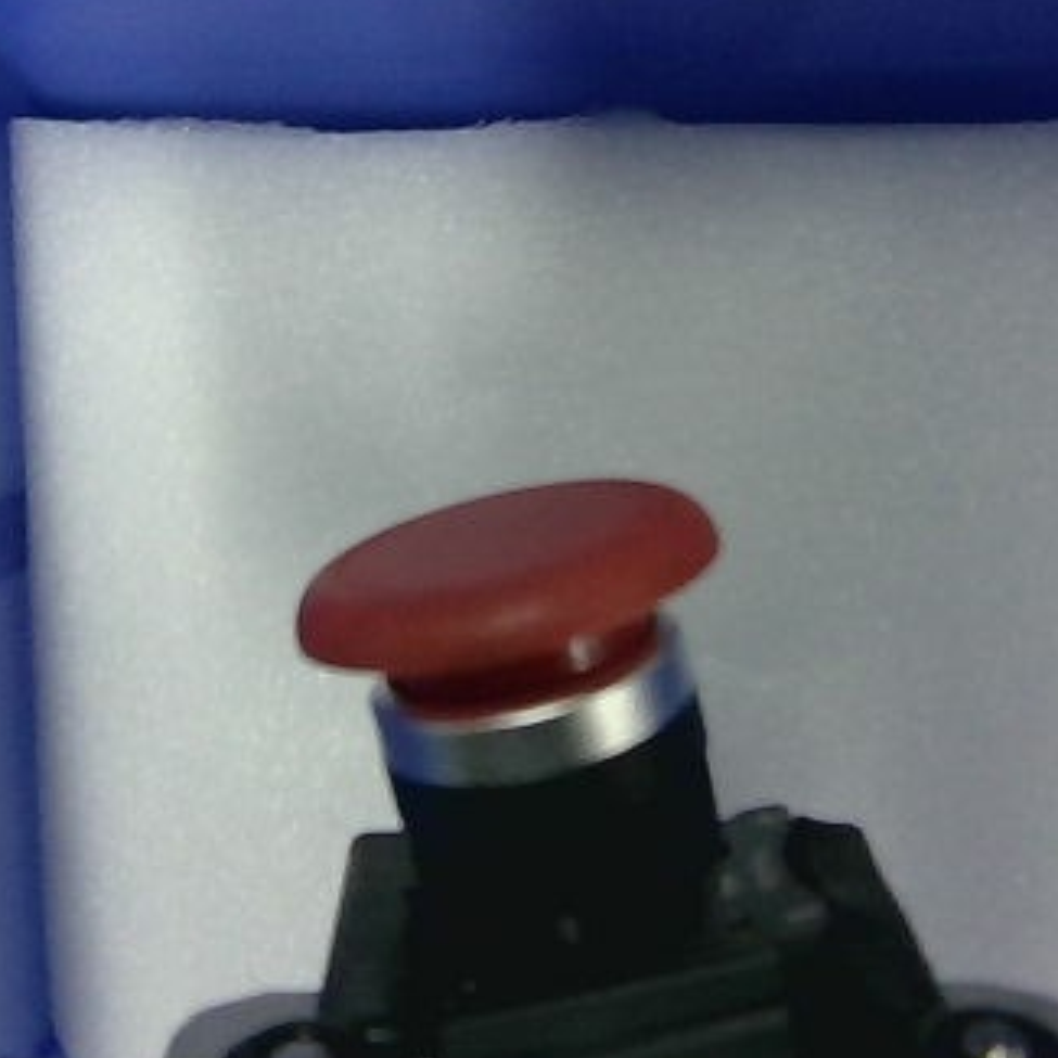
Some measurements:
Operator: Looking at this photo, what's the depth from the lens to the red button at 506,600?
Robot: In camera coordinates, the red button at 506,600 has a depth of 125 millimetres.
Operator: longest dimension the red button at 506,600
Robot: Based on the photo, the length of the red button at 506,600 is estimated at 37 millimetres.
